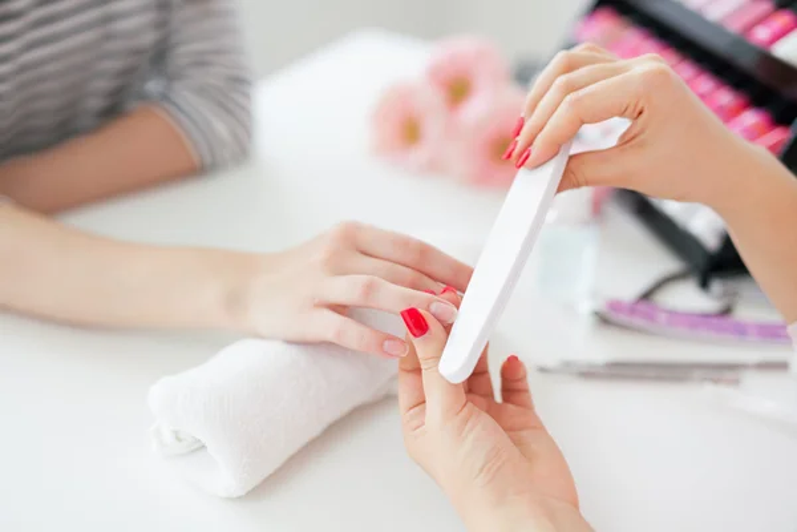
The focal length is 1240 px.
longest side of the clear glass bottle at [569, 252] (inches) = 3
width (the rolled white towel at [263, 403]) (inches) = 3
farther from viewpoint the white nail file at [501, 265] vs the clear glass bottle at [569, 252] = clear glass bottle
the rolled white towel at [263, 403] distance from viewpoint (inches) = 27
